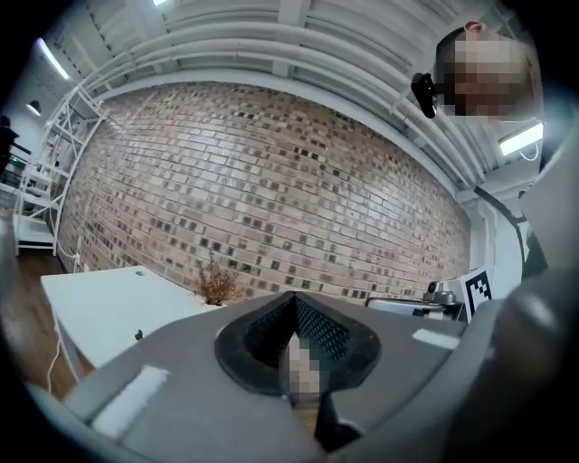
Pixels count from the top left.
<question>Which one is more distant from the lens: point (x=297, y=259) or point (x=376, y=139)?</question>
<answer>point (x=376, y=139)</answer>
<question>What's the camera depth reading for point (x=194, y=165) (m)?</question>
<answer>0.702 metres</answer>
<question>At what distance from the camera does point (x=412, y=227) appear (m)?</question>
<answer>0.937 metres</answer>
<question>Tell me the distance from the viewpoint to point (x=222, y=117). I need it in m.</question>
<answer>0.770 metres</answer>
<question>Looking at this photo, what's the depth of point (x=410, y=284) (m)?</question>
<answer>0.867 metres</answer>
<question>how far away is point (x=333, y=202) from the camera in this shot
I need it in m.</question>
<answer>0.823 metres</answer>
